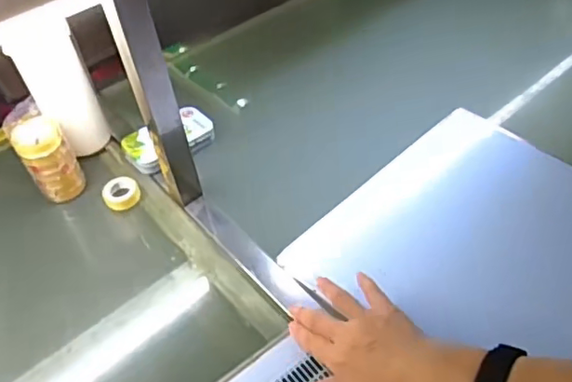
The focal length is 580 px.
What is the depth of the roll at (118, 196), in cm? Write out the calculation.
Endpoints: (101, 194), (140, 194)
Actual span ≈ 4.7 cm
Span in pixels = 140 - 101 = 39 px
Depth = focal length * actual span / span in pixels = 580 * 4.7 / 39 = 69.9 cm
